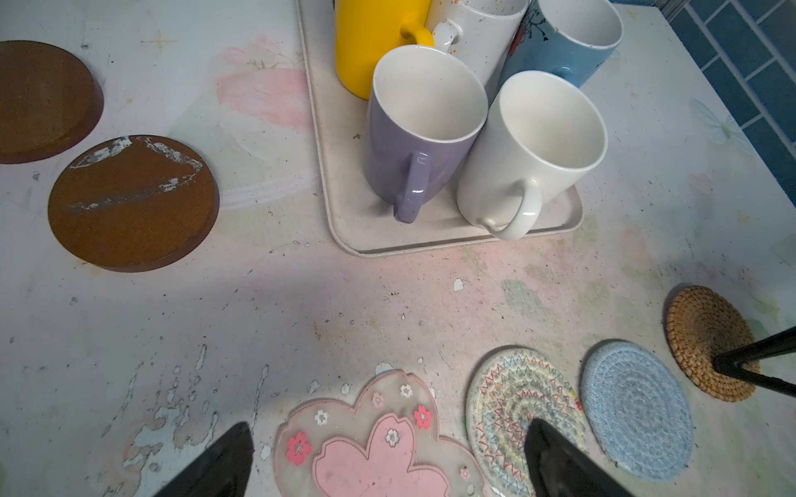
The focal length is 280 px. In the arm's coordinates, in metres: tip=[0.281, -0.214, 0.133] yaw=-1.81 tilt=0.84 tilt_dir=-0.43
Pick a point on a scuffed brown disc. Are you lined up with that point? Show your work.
Scuffed brown disc: at (134, 197)
Spot straight below the gripper: (349, 405)
Offset right in the picture ~ -0.172 m
Offset up in the picture ~ 0.141 m
Picture right, in the arm's axes = (cos(yaw), sin(yaw)) = (cos(-1.81), sin(-1.81)) = (-0.237, -0.972)
Picture up, in the arm's axes = (-sin(yaw), cos(yaw)) = (0.972, -0.237)
Move = offset right * picture right + offset up * picture up = -0.172 * (-0.237, -0.972) + 0.141 * (0.972, -0.237) = (0.178, 0.134) m
New position = tip + move = (0.281, -0.214) + (0.178, 0.134) = (0.459, -0.080) m
Distance to move = sqrt(0.178**2 + 0.134**2) = 0.223 m
Lined up (within 0.02 m)? 0.223 >= 0.02, so no
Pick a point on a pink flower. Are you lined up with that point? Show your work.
Pink flower: at (299, 447)
Spot straight below the gripper: (349, 405)
Offset right in the picture ~ -0.032 m
Offset up in the picture ~ -0.025 m
Picture right, in the arm's axes = (cos(yaw), sin(yaw)) = (cos(-1.81), sin(-1.81)) = (-0.237, -0.972)
Picture up, in the arm's axes = (-sin(yaw), cos(yaw)) = (0.972, -0.237)
Move = offset right * picture right + offset up * picture up = -0.032 * (-0.237, -0.972) + (-0.025) * (0.972, -0.237) = (-0.017, 0.037) m
New position = tip + move = (0.281, -0.214) + (-0.017, 0.037) = (0.264, -0.177) m
Distance to move = sqrt((-0.017)**2 + 0.037**2) = 0.041 m
Lined up (within 0.02 m)? 0.041 >= 0.02, so no
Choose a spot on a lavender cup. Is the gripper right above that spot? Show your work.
Lavender cup: at (427, 106)
Spot straight below the gripper: (349, 405)
Offset right in the picture ~ 0.052 m
Offset up in the picture ~ 0.225 m
Picture right, in the arm's axes = (cos(yaw), sin(yaw)) = (cos(-1.81), sin(-1.81)) = (-0.237, -0.972)
Picture up, in the arm's axes = (-sin(yaw), cos(yaw)) = (0.972, -0.237)
Move = offset right * picture right + offset up * picture up = 0.052 * (-0.237, -0.972) + 0.225 * (0.972, -0.237) = (0.206, -0.104) m
New position = tip + move = (0.281, -0.214) + (0.206, -0.104) = (0.487, -0.318) m
Distance to move = sqrt(0.206**2 + (-0.104)**2) = 0.231 m
Lined up (within 0.02 m)? 0.231 >= 0.02, so no
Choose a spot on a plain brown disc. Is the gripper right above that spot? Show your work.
Plain brown disc: at (64, 123)
Spot straight below the gripper: (349, 405)
Offset right in the picture ~ -0.237 m
Offset up in the picture ~ 0.200 m
Picture right, in the arm's axes = (cos(yaw), sin(yaw)) = (cos(-1.81), sin(-1.81)) = (-0.237, -0.972)
Picture up, in the arm's axes = (-sin(yaw), cos(yaw)) = (0.972, -0.237)
Move = offset right * picture right + offset up * picture up = -0.237 * (-0.237, -0.972) + 0.200 * (0.972, -0.237) = (0.251, 0.183) m
New position = tip + move = (0.281, -0.214) + (0.251, 0.183) = (0.532, -0.031) m
Distance to move = sqrt(0.251**2 + 0.183**2) = 0.311 m
Lined up (within 0.02 m)? 0.311 >= 0.02, so no
